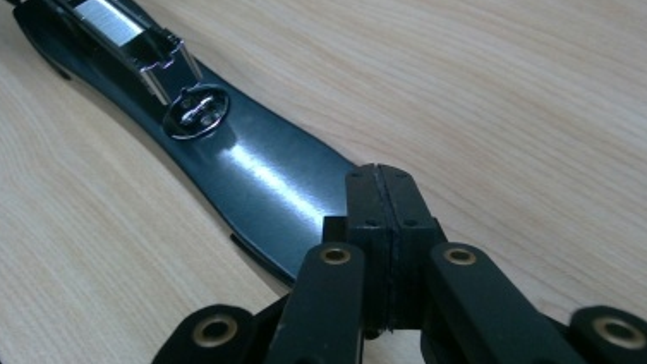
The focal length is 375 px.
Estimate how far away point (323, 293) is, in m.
0.058
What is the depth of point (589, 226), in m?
0.141
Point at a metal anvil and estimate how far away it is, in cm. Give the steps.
Location: (194, 109)
Edge pixels: (172, 137), (222, 87)
Size in pixels = √((222 - 172)² + (137 - 87)²) = 71 px
Actual size ≈ 3.0 cm
Distance = focal length · actual size / size in pixels = 375 · 3.0 / 71 = 15.8 cm
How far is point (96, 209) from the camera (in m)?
0.153
